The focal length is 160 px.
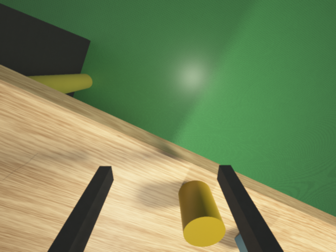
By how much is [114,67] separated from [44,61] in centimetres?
38.5

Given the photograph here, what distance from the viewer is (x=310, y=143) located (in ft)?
3.918

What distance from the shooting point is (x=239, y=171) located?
1.261 m

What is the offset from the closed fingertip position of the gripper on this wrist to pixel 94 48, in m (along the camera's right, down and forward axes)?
(-0.439, -0.499, 0.809)

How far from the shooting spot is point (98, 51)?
933 mm

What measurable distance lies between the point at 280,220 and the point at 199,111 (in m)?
0.940

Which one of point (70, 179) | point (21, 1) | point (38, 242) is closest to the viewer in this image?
point (70, 179)

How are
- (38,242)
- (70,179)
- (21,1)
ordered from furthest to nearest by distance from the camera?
(21,1) → (38,242) → (70,179)

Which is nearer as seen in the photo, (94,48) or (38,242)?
(38,242)

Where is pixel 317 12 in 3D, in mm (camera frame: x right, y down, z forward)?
(868, -657, 901)

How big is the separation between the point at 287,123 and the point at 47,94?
1.398m

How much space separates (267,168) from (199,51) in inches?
41.57

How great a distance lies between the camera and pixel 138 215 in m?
0.158

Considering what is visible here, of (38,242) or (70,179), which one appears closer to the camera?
(70,179)

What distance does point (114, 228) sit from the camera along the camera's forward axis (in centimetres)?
16.3

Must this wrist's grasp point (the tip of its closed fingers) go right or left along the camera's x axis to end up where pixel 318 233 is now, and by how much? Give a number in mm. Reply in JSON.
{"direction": "right", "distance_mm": 173}

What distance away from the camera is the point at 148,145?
13.3cm

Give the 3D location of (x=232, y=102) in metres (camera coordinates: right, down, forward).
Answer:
(0.440, -0.162, 1.065)

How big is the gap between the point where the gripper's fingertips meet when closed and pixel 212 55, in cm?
100.4

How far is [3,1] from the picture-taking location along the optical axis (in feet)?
2.743

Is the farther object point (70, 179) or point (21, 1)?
point (21, 1)

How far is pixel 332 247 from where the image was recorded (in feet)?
0.608

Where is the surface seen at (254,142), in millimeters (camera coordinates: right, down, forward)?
(656, 125, 1176)

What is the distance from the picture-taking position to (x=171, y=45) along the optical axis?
3.065 ft

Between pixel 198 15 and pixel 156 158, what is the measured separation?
1016 mm

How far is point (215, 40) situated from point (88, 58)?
0.771m

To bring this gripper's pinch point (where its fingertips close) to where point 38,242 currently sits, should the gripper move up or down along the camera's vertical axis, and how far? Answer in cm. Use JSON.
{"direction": "down", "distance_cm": 9.1}
